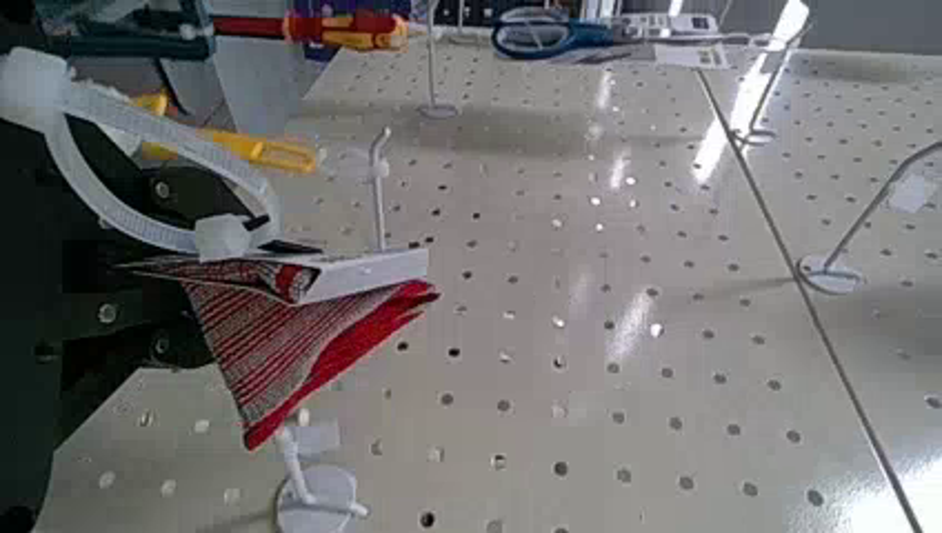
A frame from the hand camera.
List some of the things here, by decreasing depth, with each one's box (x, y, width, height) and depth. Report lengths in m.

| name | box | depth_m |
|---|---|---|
| blue scissors | [491, 7, 149, 53] | 0.368 |
| yellow plastic tool | [133, 93, 182, 80] | 0.252 |

